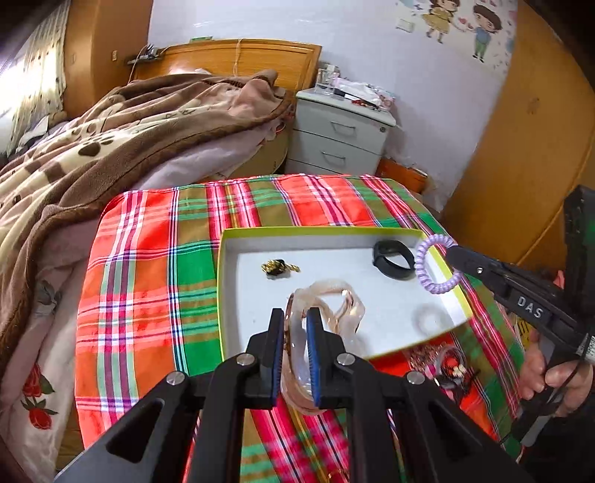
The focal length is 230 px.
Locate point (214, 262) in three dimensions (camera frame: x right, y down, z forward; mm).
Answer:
(-87, 7, 239)

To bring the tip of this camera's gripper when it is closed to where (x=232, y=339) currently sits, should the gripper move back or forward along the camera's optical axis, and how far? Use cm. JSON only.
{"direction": "forward", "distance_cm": 5.6}

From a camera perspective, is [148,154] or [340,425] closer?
[340,425]

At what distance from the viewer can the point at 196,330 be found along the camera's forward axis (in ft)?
0.613

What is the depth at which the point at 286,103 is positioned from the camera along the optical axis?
741 mm

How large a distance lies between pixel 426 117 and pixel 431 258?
1.191m

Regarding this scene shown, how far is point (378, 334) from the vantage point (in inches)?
8.46

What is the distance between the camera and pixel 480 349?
21.7cm

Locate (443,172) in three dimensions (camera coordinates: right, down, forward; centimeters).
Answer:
(93.2, -51.9, 114.2)

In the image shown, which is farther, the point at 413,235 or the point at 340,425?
the point at 413,235

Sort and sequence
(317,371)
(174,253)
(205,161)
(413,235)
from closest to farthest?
(317,371)
(174,253)
(413,235)
(205,161)

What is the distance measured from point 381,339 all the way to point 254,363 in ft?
0.580

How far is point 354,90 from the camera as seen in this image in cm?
81.3

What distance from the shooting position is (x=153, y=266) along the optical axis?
21.9 cm

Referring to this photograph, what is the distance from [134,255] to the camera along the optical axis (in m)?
0.218

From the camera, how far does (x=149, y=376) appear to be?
14.6 centimetres

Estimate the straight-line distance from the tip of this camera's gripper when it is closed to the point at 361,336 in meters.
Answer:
0.114

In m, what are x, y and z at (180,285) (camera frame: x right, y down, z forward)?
(-0.116, 0.031, 0.213)

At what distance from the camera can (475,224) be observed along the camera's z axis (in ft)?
2.868

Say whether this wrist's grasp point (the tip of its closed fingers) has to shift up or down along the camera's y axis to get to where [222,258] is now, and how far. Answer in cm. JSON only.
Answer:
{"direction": "up", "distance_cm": 3.2}

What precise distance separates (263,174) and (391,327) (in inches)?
29.66

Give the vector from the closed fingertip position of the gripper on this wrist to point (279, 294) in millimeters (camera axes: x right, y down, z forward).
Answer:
(-14, 4, 97)

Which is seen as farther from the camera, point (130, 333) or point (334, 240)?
point (334, 240)

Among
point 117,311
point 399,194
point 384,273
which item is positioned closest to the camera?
point 117,311

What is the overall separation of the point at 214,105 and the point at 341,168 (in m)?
0.605

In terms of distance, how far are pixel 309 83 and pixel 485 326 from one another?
1.264m

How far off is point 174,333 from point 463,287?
39.1 centimetres
